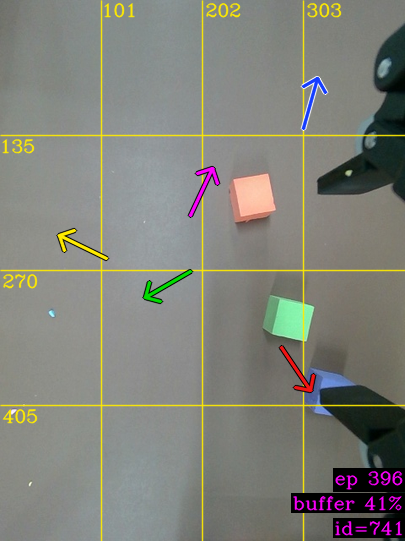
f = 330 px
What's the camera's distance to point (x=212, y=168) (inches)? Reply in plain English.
About 22.7 in.

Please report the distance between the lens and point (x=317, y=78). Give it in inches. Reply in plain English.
It's roughly 23.4 in from the lens.

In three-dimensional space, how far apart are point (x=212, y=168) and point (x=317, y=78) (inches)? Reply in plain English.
Just about 10.3 in.

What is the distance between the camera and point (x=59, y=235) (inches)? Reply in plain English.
The depth is 21.8 in.

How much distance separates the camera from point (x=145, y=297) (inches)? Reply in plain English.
I'd say 22.2 in.

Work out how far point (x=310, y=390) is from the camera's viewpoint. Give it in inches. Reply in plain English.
The camera is 22.2 in from point (x=310, y=390).

